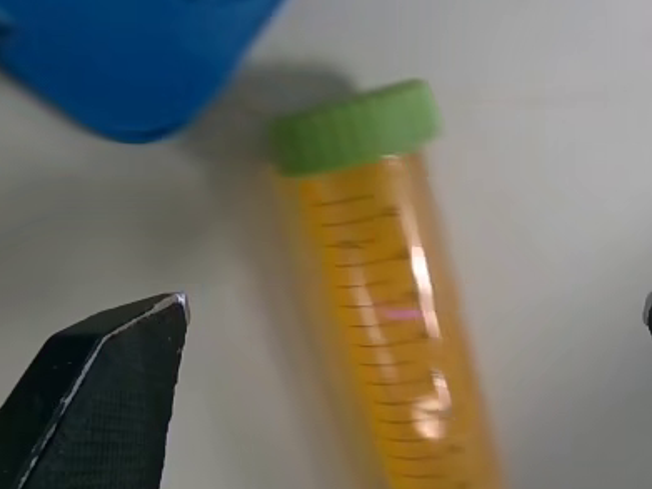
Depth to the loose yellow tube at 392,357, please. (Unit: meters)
about 0.148 meters
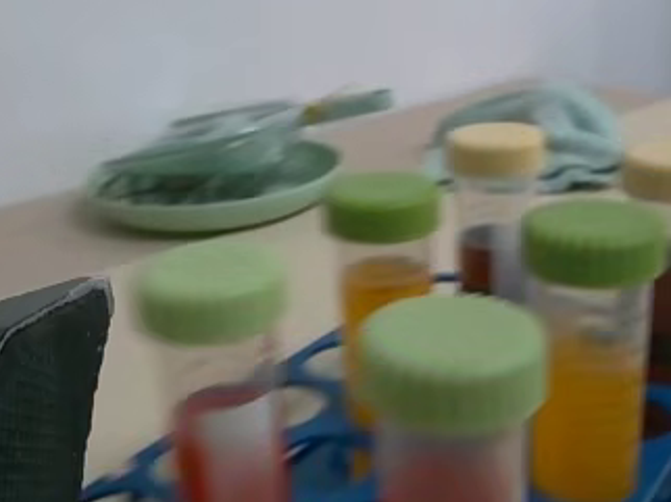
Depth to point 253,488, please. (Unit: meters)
about 0.191 meters
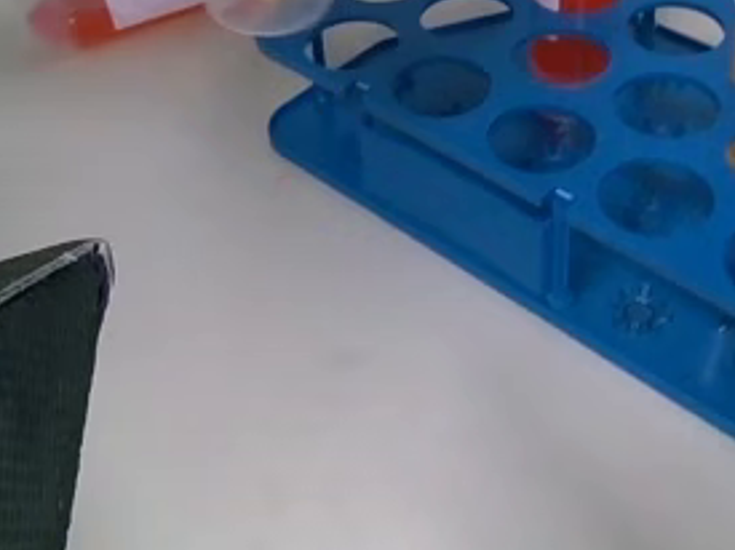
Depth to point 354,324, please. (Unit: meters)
about 0.290 meters
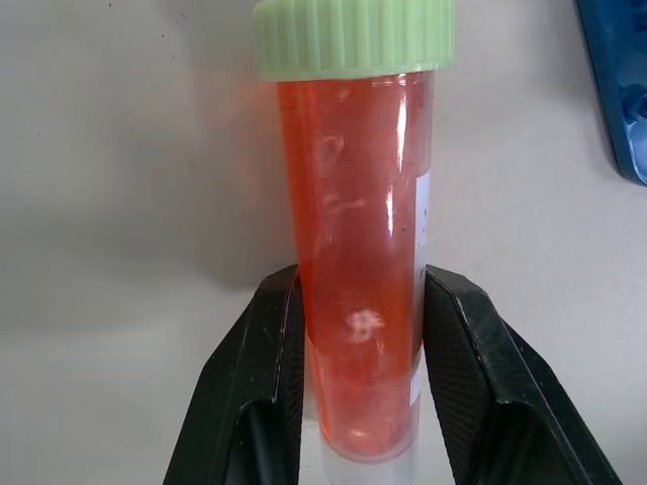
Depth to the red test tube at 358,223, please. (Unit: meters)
about 0.080 meters
